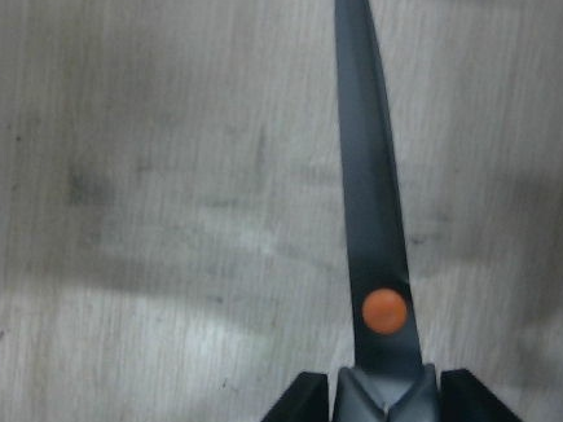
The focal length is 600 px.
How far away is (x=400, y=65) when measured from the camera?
0.558 feet

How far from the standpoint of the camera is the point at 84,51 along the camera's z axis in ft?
0.546

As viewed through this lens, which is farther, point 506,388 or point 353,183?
point 506,388

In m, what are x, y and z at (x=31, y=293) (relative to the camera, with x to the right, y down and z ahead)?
(-0.070, 0.023, 0.176)

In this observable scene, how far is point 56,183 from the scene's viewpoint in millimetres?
172

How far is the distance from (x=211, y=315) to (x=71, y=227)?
0.152 feet

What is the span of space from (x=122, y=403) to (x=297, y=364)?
0.052 metres

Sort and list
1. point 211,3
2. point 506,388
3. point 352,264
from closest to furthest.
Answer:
1. point 352,264
2. point 211,3
3. point 506,388

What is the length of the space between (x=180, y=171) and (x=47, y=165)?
0.117 ft

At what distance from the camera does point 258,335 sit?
0.181 meters

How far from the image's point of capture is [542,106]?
174 mm

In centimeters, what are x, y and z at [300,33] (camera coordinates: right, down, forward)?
(0.5, -5.0, 16.8)

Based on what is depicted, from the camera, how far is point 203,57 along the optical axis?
0.168 metres

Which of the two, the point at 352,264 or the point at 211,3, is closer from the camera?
the point at 352,264

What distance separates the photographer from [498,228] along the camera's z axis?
7.04 inches

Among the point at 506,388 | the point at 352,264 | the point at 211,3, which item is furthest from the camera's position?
the point at 506,388

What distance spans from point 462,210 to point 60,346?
0.405 ft

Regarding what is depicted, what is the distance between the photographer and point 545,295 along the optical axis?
0.601 ft

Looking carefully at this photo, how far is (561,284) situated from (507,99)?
6.1cm

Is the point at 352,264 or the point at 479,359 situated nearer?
the point at 352,264

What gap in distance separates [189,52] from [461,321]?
114mm

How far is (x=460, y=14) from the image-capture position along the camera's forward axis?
169 mm

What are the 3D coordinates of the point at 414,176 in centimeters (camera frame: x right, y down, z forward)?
(4.0, -1.0, 17.5)
